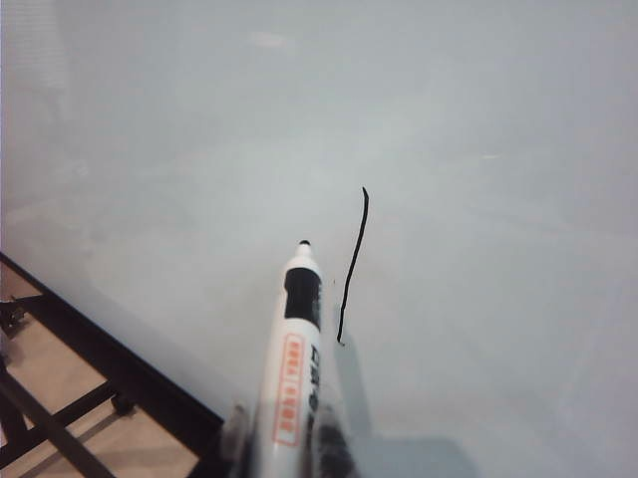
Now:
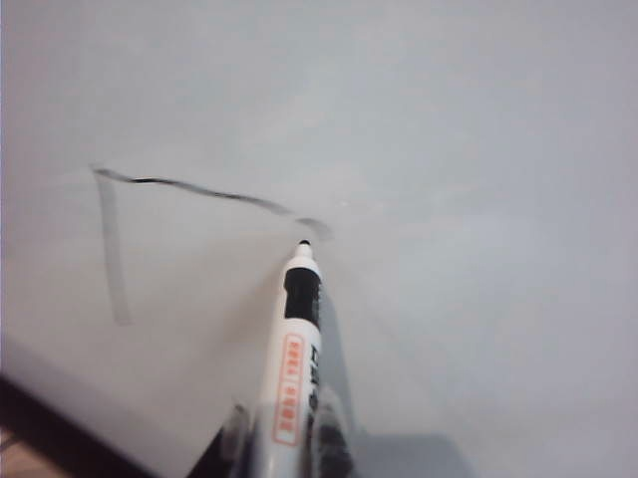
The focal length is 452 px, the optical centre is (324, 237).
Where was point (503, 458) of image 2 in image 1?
out of view
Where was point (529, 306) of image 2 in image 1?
out of view
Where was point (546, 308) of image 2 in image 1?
out of view
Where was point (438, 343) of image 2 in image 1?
out of view
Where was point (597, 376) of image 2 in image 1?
out of view
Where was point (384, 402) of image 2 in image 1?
out of view
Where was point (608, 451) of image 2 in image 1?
out of view
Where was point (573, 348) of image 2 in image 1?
out of view
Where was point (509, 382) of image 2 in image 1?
out of view
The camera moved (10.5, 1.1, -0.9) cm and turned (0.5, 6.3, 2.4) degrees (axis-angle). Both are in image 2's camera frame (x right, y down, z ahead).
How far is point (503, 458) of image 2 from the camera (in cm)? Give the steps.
Match in image 1: out of view, so can't triangulate
Estimated depth ≈ 18.8 cm
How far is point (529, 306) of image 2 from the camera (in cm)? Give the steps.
Match in image 1: out of view, so can't triangulate
Estimated depth ≈ 15.8 cm
